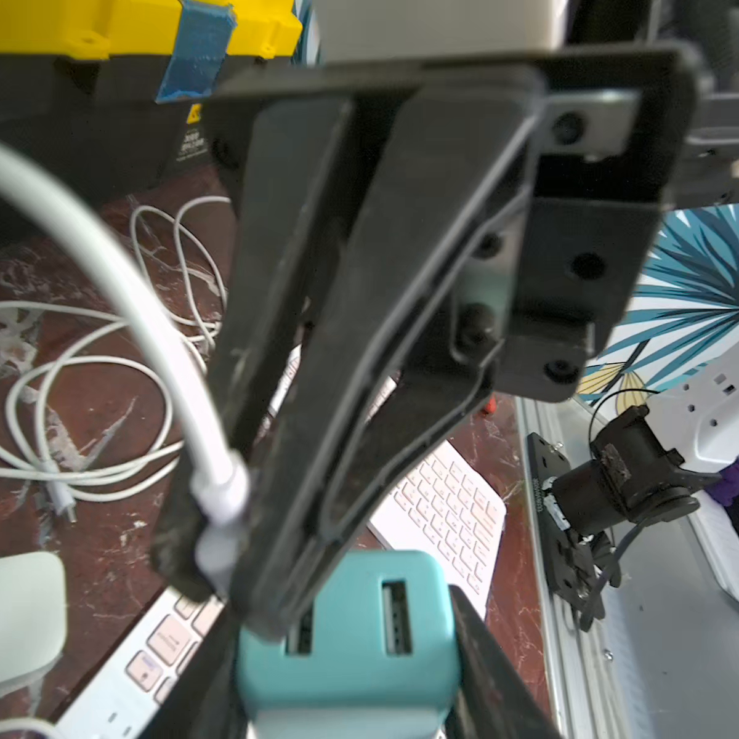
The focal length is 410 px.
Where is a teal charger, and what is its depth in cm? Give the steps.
Location: (357, 614)
Edges: (239, 644), (458, 644)
Size in pixels = 458 - 239 = 219 px
Physical size ≈ 3.9 cm
Depth = focal length * physical size / size in pixels = 410 * 3.9 / 219 = 7.3 cm
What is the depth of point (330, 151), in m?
0.073
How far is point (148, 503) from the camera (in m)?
0.227
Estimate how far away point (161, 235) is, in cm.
35.3
